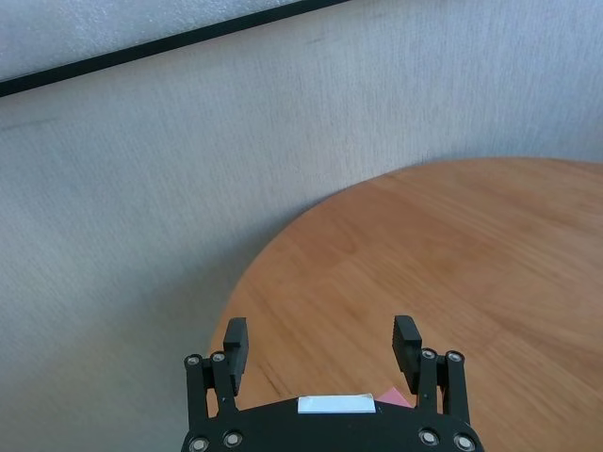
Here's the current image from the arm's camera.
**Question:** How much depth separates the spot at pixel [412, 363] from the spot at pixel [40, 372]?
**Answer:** The spot at pixel [40, 372] is farther from the camera than the spot at pixel [412, 363] by 41.0 cm.

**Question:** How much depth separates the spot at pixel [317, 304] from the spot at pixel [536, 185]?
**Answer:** The spot at pixel [536, 185] is farther from the camera than the spot at pixel [317, 304] by 7.6 cm.

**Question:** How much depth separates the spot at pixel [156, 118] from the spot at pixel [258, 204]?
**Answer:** The spot at pixel [258, 204] is farther from the camera than the spot at pixel [156, 118] by 10.6 cm.

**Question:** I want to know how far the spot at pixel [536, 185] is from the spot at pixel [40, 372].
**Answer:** The actual distance between the spot at pixel [536, 185] and the spot at pixel [40, 372] is close to 74.9 cm.

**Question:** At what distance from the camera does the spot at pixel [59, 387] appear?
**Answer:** Measured from the camera, the spot at pixel [59, 387] is 58.5 cm away.

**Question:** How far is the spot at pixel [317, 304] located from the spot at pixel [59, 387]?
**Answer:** A straight line from the spot at pixel [317, 304] to the spot at pixel [59, 387] would be 47.9 cm long.

